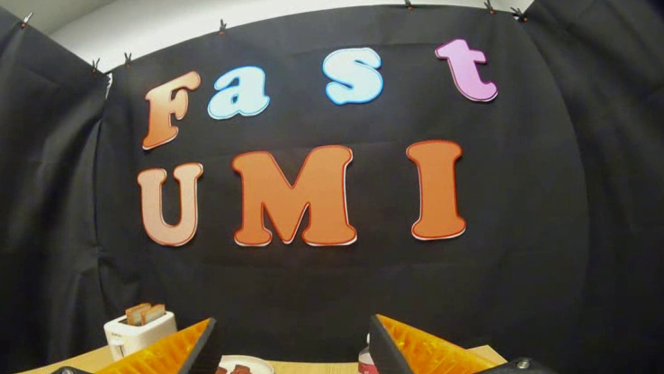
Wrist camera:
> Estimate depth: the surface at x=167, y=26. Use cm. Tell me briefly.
101.8 cm or so.
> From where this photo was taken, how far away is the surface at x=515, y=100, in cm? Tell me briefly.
Maybe 73.4 cm.
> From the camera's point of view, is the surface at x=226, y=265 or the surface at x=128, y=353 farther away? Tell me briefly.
That's the surface at x=226, y=265.
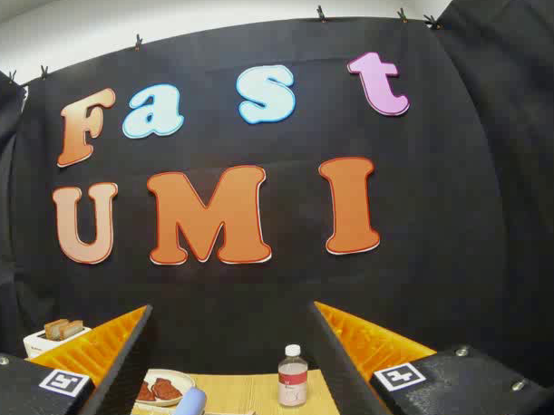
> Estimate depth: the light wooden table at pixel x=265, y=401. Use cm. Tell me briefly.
52.9 cm or so.
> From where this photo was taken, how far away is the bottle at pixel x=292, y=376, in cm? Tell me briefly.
Maybe 47.4 cm.
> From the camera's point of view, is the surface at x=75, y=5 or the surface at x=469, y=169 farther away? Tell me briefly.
That's the surface at x=75, y=5.
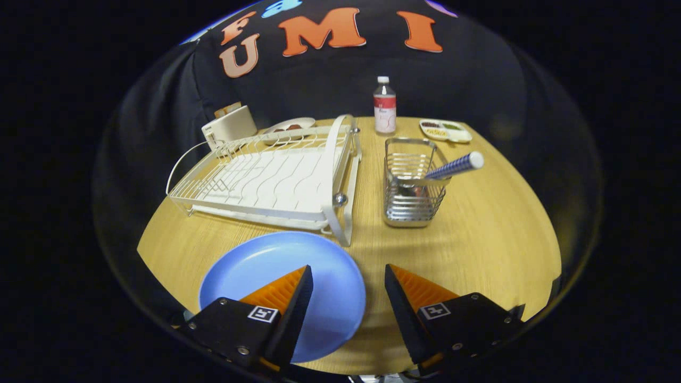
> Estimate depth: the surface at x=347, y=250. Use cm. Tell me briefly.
20.8 cm or so.
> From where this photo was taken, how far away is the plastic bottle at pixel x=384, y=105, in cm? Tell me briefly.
Maybe 36.0 cm.
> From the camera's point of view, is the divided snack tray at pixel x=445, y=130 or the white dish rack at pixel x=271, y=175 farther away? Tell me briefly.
That's the divided snack tray.
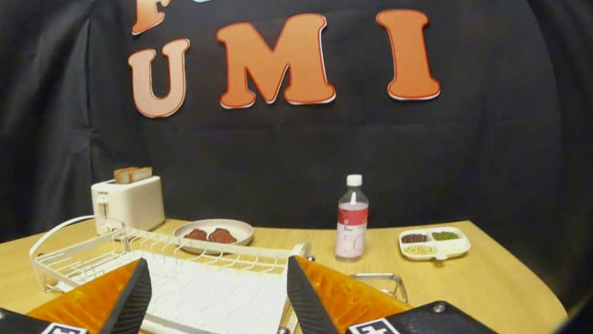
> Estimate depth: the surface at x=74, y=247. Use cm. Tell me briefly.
37.2 cm or so.
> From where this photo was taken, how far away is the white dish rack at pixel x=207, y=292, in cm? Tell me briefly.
Maybe 40.2 cm.
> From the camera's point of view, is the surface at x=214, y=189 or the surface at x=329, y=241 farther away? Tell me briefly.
That's the surface at x=214, y=189.
